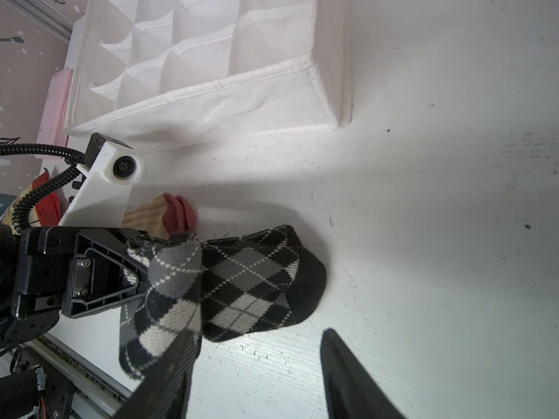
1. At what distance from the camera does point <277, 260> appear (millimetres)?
That's 184 millimetres.
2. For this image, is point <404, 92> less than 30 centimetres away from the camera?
yes
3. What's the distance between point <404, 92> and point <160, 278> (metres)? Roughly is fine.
approx 0.24 metres
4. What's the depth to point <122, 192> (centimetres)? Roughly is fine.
It's roughly 21 centimetres from the lens.
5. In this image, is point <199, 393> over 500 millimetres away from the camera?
no
